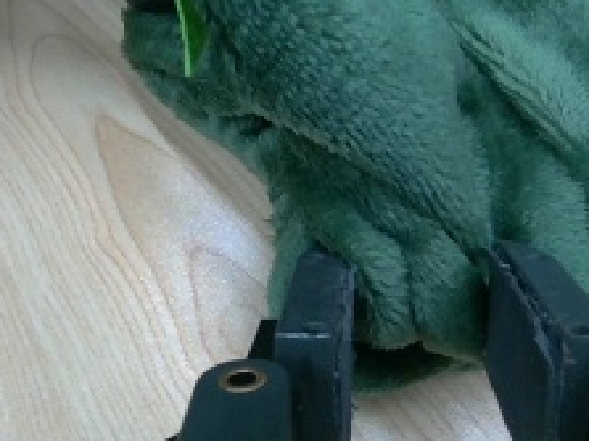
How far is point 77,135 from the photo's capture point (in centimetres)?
18.2

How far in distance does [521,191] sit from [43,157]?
137mm

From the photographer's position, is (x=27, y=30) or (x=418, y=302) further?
(x=27, y=30)

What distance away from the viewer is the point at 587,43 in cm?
11.0

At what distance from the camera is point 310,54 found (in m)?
0.092

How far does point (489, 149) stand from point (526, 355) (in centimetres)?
4.7

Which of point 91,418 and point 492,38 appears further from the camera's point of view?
point 91,418

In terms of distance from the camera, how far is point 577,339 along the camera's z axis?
2.66 inches

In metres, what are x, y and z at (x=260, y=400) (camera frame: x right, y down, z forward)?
(-0.004, 0.021, 0.067)

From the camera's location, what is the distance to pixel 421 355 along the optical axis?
0.426 feet

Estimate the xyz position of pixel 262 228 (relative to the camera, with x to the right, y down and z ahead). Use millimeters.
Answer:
(-8, 2, 161)

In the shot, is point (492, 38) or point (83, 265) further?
point (83, 265)

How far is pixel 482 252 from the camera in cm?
9.5

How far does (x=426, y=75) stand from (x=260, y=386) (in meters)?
0.057

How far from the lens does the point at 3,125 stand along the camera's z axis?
18.5 centimetres

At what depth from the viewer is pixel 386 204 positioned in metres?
0.096

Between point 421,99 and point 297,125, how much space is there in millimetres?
21
